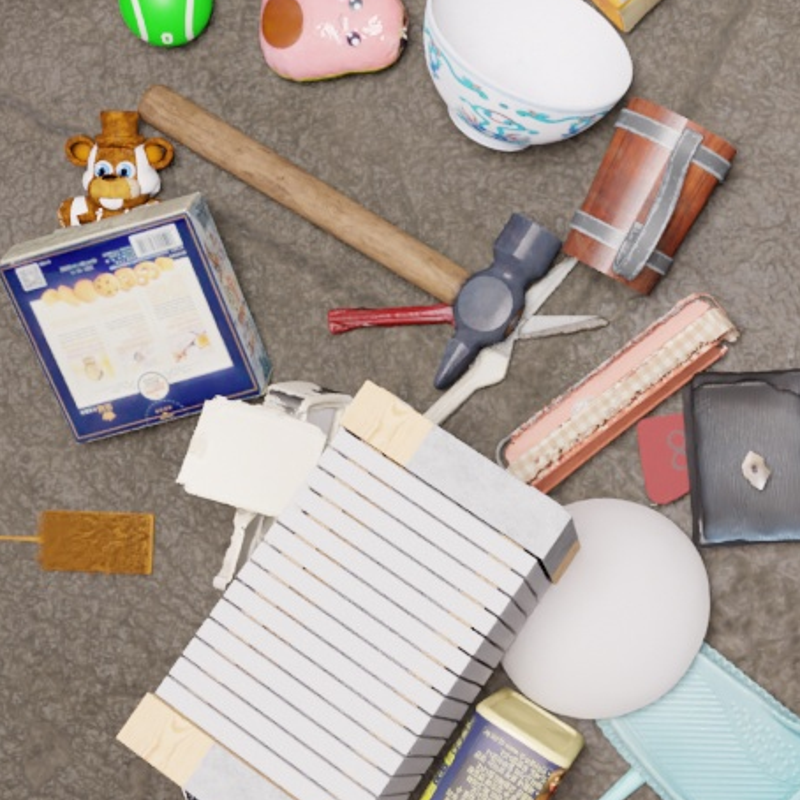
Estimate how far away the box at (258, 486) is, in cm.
104.7
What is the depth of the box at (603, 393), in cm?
108.2
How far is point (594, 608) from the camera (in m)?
1.03
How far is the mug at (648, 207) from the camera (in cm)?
105.5
